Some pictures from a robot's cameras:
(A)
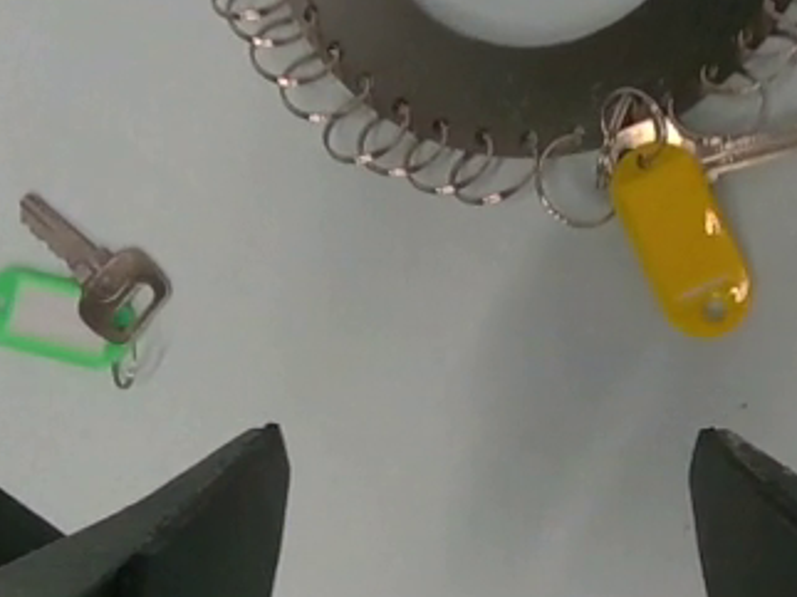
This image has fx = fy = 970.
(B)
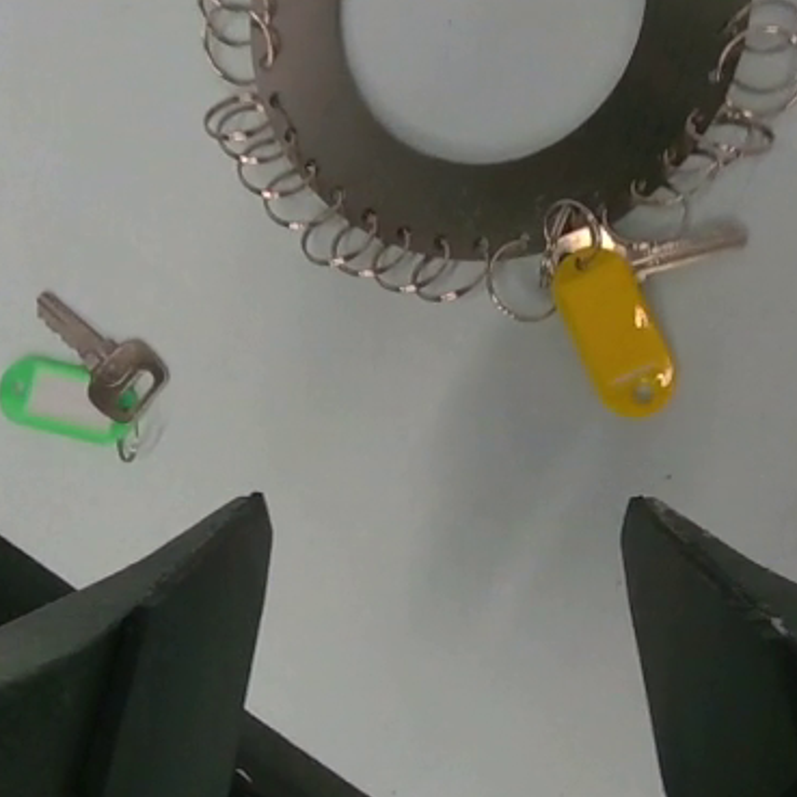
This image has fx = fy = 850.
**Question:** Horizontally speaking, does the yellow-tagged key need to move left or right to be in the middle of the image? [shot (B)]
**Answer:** Left.

